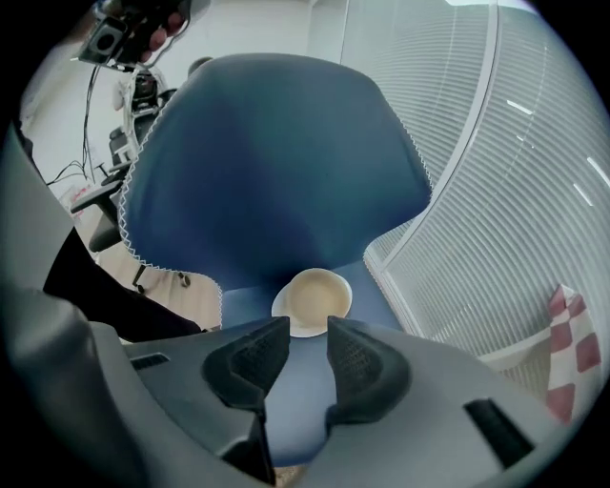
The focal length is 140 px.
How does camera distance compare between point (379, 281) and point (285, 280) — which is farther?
point (379, 281)

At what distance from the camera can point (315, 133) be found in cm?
15.4

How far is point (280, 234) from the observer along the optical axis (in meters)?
0.23

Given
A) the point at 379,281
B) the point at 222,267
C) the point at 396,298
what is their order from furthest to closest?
the point at 379,281, the point at 396,298, the point at 222,267

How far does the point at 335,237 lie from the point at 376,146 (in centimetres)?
17.5

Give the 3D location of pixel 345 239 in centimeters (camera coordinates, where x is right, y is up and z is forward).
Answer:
(7.8, 1.1, 29.6)

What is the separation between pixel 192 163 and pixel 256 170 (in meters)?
0.08

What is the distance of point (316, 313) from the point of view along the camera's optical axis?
0.884 feet

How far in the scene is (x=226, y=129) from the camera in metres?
0.12

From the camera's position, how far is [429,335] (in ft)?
1.76

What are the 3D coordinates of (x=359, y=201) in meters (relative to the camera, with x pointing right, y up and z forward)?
(0.089, 0.074, 0.235)

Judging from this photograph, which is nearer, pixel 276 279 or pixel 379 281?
pixel 276 279

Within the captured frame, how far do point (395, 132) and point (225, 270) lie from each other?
0.37 meters

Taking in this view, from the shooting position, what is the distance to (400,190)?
9.12 inches

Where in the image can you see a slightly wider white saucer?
(285, 313)

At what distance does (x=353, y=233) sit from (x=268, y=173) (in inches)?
7.82

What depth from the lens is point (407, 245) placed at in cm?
65.6

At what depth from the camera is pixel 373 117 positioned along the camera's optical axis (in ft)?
0.53
